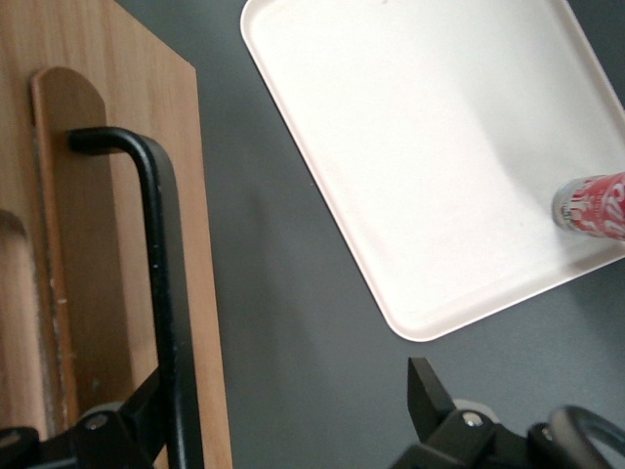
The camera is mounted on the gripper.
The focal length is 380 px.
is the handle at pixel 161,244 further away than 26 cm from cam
nope

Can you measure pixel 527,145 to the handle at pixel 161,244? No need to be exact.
approximately 35 cm

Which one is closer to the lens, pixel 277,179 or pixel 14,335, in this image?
pixel 14,335

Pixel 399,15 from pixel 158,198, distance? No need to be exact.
approximately 34 cm

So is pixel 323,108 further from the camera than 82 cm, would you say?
nope

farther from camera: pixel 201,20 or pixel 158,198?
pixel 201,20

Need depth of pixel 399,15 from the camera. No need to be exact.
approximately 36 cm

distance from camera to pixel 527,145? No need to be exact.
approximately 35 cm

